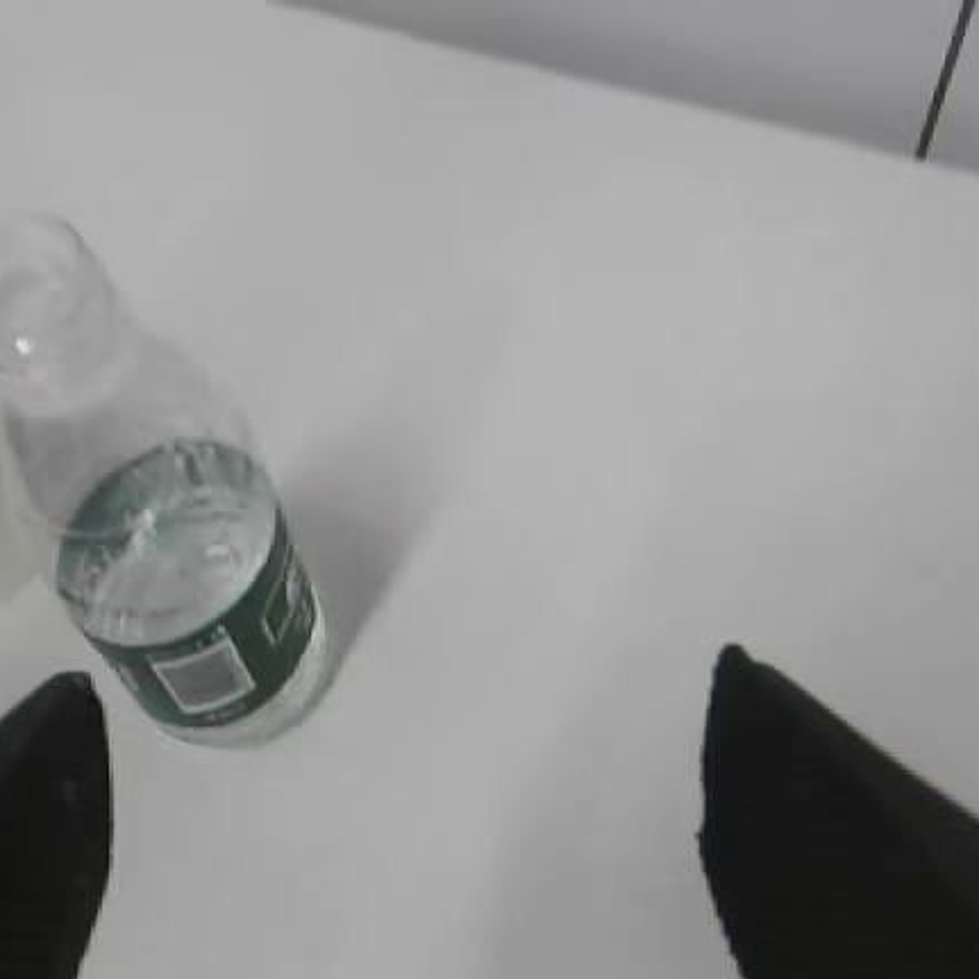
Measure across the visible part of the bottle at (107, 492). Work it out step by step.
Actual size ≈ 5.7 cm
Opposite edges: (21, 531), (245, 432)
Apparent size = sqrt((245 - 21)^2 + (531 - 432)^2) = 245 px
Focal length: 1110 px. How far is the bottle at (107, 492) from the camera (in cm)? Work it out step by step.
Distance = focal length * actual size / apparent size = 1110 * 5.7 / 245 = 25.8 cm
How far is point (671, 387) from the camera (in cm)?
39.7
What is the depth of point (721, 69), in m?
0.478
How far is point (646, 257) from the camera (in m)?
0.432
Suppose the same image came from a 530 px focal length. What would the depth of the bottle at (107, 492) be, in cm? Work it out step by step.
Distance = focal length * actual size / apparent size = 530 * 5.7 / 245 = 12.3 cm
